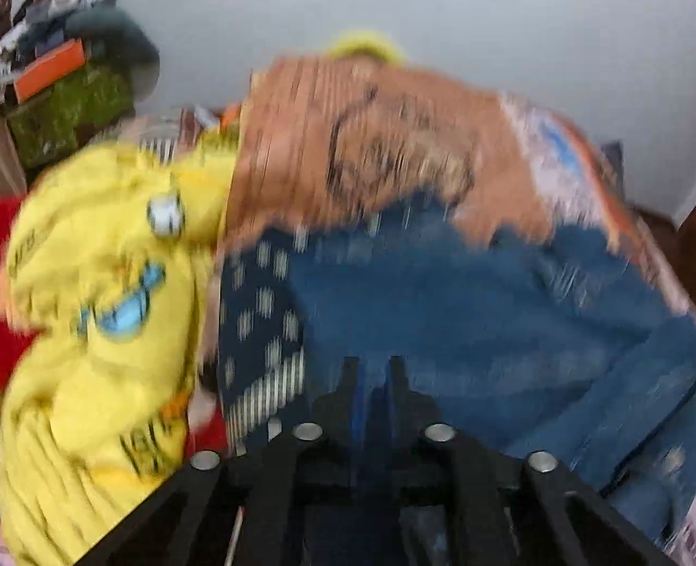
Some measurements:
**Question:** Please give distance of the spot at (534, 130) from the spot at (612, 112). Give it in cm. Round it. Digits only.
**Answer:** 113

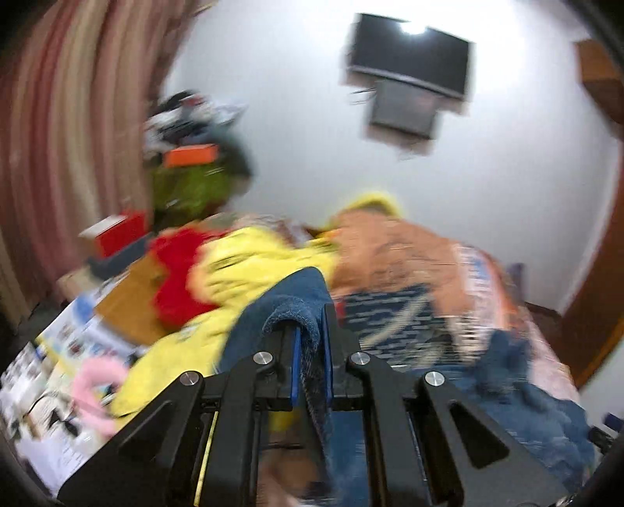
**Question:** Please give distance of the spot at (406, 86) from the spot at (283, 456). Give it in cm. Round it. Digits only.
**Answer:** 153

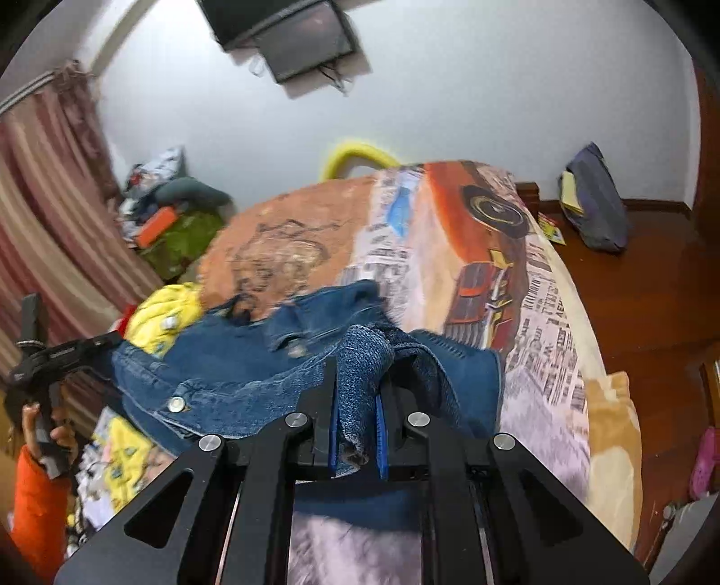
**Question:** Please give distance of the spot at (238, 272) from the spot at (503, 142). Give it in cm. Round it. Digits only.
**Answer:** 121

